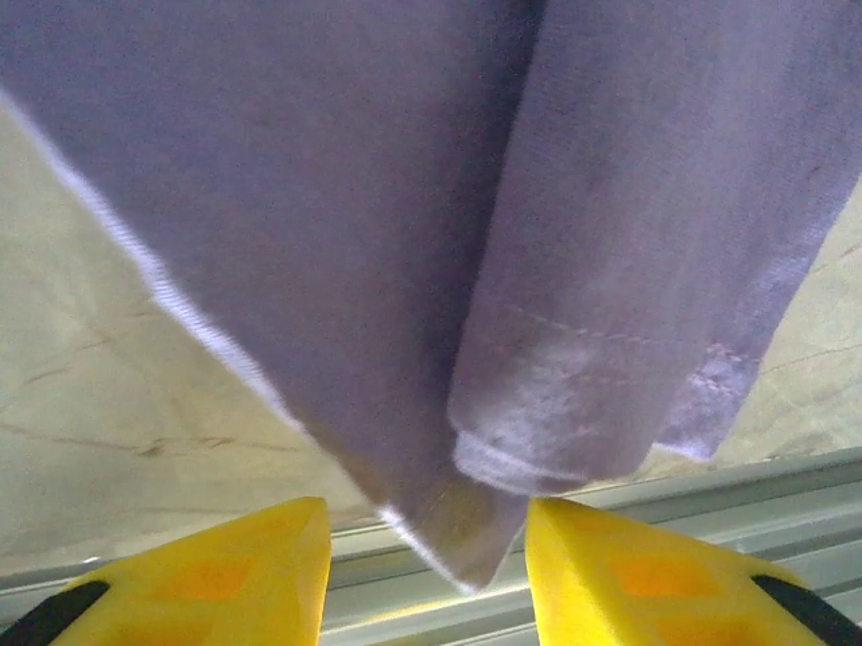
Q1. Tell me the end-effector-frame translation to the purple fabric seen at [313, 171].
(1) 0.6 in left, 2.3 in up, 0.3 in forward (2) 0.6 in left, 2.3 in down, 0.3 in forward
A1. 1

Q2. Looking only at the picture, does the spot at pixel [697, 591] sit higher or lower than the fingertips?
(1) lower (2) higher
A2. 1

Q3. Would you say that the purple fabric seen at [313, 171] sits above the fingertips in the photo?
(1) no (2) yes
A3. 2

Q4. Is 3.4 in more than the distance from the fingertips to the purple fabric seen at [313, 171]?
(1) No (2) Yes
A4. 2

